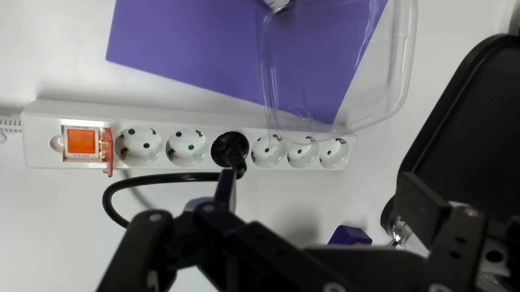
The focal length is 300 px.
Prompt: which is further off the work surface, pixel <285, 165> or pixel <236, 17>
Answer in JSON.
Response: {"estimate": "pixel <285, 165>"}

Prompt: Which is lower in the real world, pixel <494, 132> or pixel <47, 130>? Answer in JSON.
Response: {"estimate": "pixel <47, 130>"}

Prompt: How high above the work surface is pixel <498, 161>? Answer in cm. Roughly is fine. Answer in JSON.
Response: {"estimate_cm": 9}

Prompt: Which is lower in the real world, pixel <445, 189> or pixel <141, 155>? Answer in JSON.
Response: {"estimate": "pixel <141, 155>"}

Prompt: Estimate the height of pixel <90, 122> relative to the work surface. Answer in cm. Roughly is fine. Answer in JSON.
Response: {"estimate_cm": 4}

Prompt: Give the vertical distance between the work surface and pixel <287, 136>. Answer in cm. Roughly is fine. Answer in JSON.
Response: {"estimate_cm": 4}

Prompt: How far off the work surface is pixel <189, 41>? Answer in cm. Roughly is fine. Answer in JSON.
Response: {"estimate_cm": 0}

